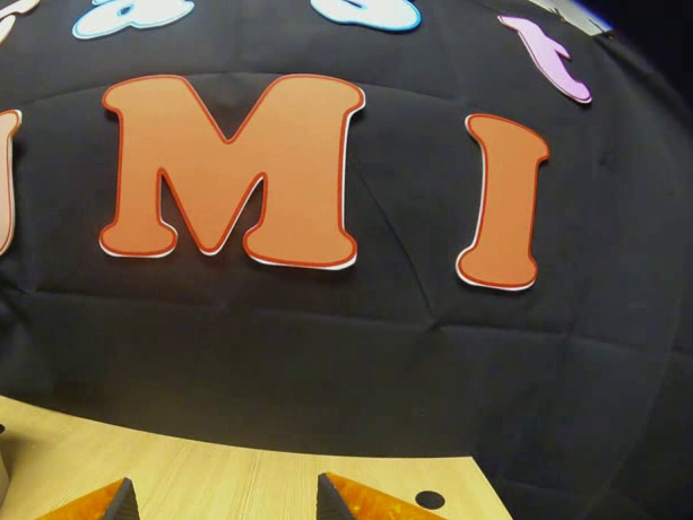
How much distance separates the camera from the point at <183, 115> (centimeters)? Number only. 44.5
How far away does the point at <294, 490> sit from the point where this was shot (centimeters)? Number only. 48.3
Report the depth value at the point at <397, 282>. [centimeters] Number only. 53.8
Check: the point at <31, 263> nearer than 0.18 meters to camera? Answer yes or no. no
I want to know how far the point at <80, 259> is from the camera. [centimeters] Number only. 44.8
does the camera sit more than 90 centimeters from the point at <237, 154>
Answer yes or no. no
